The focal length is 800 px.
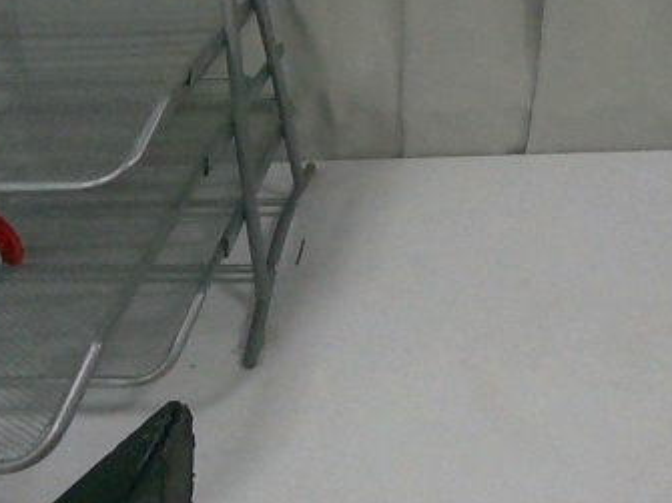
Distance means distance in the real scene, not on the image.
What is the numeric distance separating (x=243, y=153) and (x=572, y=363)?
0.823 ft

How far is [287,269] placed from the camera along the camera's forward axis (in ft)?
2.016

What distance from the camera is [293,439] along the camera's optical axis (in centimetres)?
46.7

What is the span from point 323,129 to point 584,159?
0.797 ft

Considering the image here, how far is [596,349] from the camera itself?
504mm

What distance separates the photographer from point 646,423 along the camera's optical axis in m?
0.446

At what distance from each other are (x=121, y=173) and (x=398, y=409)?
0.687 ft

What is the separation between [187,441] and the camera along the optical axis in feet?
0.335

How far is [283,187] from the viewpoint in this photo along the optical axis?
688mm

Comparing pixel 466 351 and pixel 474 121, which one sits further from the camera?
pixel 474 121

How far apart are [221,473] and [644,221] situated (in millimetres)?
387

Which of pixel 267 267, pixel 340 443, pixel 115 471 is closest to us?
pixel 115 471

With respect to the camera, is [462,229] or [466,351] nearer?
[466,351]

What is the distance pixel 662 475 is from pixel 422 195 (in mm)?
342

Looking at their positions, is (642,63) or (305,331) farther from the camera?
(642,63)

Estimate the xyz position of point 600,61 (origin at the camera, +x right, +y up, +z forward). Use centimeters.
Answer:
(23.0, 16.6, 67.1)

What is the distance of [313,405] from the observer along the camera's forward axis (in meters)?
0.489

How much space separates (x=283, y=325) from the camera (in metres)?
0.558

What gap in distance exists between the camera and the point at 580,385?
0.477m

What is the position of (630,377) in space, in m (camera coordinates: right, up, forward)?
(0.182, -0.078, 0.479)

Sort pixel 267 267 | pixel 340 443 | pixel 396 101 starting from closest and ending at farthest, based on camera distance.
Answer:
pixel 340 443, pixel 267 267, pixel 396 101

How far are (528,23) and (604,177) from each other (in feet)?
0.501

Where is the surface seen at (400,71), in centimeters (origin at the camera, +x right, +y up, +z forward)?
(5.7, 15.9, 69.9)
